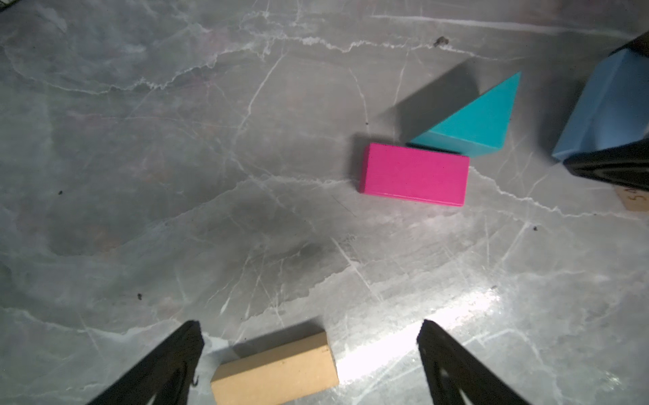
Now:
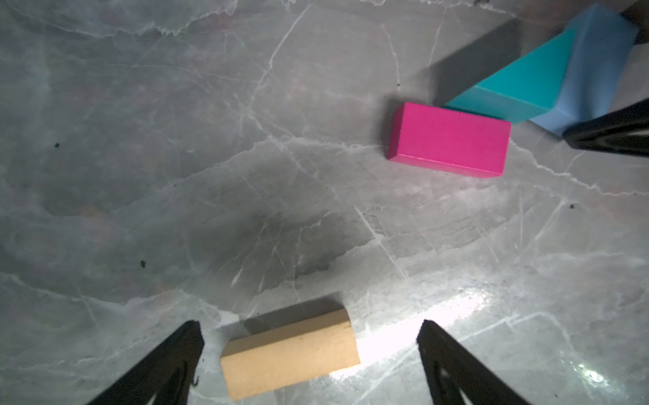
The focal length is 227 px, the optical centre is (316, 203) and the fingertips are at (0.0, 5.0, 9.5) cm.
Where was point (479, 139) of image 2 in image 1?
[440, 174]
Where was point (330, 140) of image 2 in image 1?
[306, 177]
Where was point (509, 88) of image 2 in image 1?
[460, 132]
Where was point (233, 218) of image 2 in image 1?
[220, 252]
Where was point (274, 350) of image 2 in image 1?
[259, 374]
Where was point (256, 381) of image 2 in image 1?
[243, 402]
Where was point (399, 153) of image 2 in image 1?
[367, 189]
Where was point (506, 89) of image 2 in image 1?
[457, 133]
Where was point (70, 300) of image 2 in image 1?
[75, 331]
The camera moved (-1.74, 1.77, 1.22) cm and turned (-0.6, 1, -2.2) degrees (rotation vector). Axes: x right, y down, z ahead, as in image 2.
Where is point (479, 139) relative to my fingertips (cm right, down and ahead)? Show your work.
Match in image 1: (440, 174)
Lens distortion: small
Corrected for the turn = (440, 174) rotated by (0.6, -1, 2.2) degrees = (436, 177)
Parallax in x = 436 - 479 = -43 px
Pixels from centre = 436 - 316 = 120 px
Depth = (focal length * move right - pixels from centre * move ahead) / parallax = (227 * (-1.74) - 120 * 1.22) / (-43) = (-394.98 - 146.4) / (-43) = -541.38 / (-43) = 12.6 cm
Right of the camera: about 9.1 cm
Down from the camera: about -3.3 cm
From the fingertips = (right, down, depth) - fingertips = (9.1, -3.3, 12.6) - (0.0, 5.0, 9.5) = (9.1, -8.3, 3.1) cm
Between the fingers? no
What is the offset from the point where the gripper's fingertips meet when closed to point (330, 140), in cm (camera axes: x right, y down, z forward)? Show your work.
Match in image 1: (306, 177)
Lens distortion: small
Corrected for the turn = (306, 177) rotated by (0.6, -1, 2.2) degrees = (303, 174)
Parallax in y = 174 - 140 = 34 px
Pixels from centre = 174 - 203 = -29 px
Depth = (focal length * move down - pixels from centre * move ahead) / parallax = (227 * 1.77 - (-29) * 1.22) / 34 = (401.79 - (-35.38)) / 34 = 437.17 / 34 = 12.9 cm
Right of the camera: about 0.8 cm
Down from the camera: about -3.3 cm
From the fingertips = (right, down, depth) - fingertips = (0.8, -3.3, 12.9) - (0.0, 5.0, 9.5) = (0.8, -8.3, 3.4) cm
Between the fingers? no
